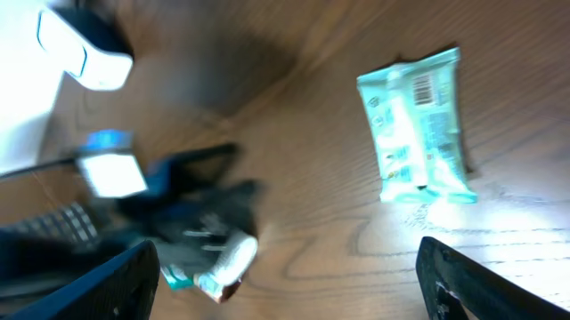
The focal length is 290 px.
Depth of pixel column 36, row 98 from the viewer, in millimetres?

670mm from the camera.

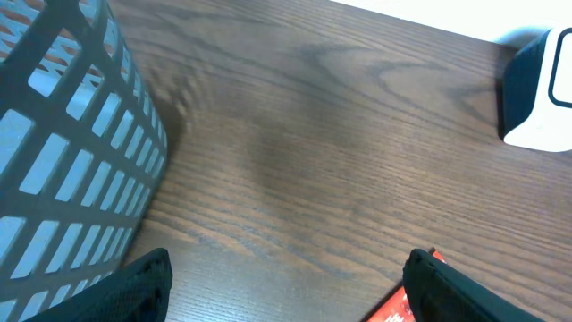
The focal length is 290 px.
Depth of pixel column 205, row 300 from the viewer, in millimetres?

282mm from the camera.

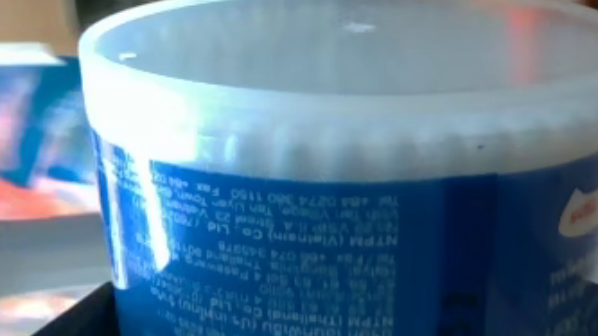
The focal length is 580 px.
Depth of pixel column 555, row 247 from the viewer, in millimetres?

66mm from the camera.

